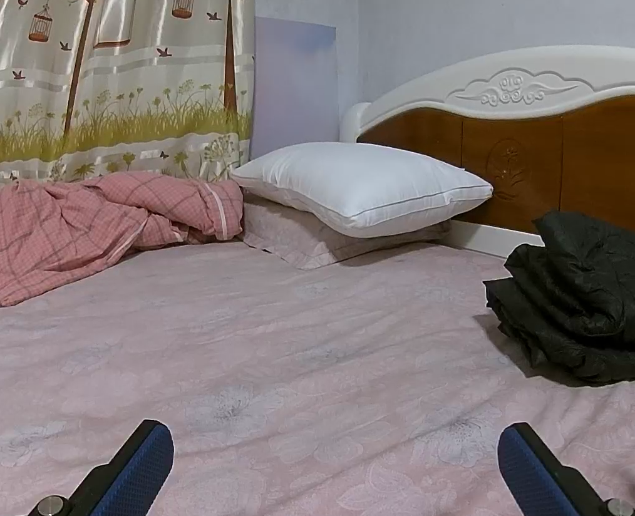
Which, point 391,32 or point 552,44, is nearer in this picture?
point 552,44

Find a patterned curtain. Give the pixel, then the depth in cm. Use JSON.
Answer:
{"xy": [97, 39], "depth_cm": 90.8}

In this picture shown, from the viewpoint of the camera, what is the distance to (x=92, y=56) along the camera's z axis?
91.8cm

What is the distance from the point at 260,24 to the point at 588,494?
145.8 cm

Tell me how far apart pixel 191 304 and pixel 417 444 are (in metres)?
0.409

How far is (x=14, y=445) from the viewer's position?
219mm

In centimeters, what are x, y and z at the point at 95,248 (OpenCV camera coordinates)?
(-51.6, -3.7, 79.3)

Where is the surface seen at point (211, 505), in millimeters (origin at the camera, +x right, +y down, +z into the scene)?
(-66, 146, 191)

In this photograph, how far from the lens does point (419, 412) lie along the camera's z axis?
272mm

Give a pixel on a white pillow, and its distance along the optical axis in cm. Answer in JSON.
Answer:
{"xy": [366, 195], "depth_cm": 68.9}

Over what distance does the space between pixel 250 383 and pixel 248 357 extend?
0.051 m

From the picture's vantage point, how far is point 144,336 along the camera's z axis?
1.434ft

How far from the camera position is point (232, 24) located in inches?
42.19

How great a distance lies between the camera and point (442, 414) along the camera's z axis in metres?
0.269

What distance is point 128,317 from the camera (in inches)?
19.77

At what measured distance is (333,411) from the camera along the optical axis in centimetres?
28.6

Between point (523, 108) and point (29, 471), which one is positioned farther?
point (523, 108)

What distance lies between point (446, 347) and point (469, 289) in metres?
0.226

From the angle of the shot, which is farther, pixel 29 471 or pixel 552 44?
pixel 552 44

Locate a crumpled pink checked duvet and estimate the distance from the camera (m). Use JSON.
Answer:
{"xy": [22, 239], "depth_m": 0.712}
